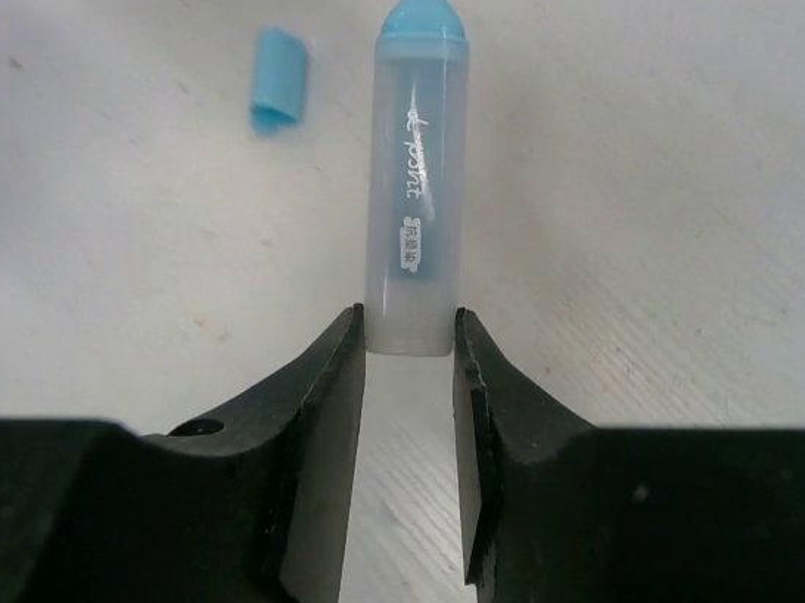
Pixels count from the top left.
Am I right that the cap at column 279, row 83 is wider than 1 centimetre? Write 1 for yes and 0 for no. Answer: 1
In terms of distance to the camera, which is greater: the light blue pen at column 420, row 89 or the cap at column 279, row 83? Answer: Of the light blue pen at column 420, row 89 and the cap at column 279, row 83, the more remote from the camera is the cap.
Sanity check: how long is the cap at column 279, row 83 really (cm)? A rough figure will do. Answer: At its longest, the cap at column 279, row 83 measures roughly 4 centimetres.
